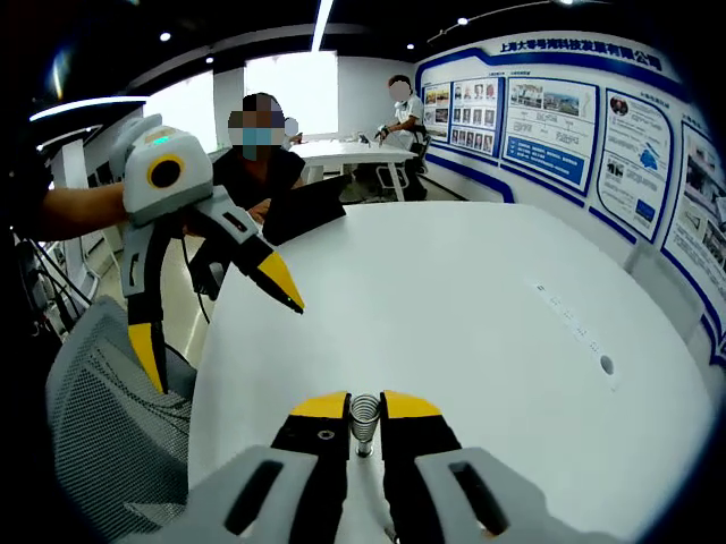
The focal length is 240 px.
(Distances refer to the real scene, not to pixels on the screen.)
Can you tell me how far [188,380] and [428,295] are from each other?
373 millimetres

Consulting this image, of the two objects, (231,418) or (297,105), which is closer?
(231,418)

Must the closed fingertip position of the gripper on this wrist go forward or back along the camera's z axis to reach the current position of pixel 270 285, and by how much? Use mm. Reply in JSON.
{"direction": "forward", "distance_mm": 38}

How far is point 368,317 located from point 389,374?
0.311 ft

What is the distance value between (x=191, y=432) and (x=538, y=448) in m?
0.384

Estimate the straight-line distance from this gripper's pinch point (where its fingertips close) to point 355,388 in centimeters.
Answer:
13.1

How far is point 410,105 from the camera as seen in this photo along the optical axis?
2045mm

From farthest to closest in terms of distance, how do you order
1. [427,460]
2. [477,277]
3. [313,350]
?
[477,277]
[313,350]
[427,460]

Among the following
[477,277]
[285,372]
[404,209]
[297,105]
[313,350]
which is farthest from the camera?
[297,105]

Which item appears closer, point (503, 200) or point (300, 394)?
point (300, 394)

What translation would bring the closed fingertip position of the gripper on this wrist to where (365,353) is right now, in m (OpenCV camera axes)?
(-0.006, 0.026, 0.156)

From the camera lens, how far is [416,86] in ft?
11.031

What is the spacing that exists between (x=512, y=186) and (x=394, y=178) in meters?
1.388

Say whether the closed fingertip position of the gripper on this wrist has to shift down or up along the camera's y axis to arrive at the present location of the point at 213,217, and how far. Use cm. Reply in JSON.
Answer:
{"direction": "up", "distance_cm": 11.1}

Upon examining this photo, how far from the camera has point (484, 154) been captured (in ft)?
7.996

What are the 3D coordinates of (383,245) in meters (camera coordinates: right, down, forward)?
(0.035, -0.074, 0.496)

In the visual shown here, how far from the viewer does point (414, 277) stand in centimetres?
40.8

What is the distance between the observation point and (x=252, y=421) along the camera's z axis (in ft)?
0.654

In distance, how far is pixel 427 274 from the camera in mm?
413

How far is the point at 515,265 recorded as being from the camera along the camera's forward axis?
17.59 inches

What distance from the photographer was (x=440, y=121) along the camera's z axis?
3.091 metres

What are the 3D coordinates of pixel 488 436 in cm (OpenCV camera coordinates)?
(12.6, 16.3, 18.6)

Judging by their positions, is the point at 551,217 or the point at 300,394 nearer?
the point at 300,394

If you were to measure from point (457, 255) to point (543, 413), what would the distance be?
347 millimetres

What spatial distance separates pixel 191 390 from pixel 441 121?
4.156 m

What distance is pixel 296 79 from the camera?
2.957 meters

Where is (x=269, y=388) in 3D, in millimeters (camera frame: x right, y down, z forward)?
(-110, 122, 235)
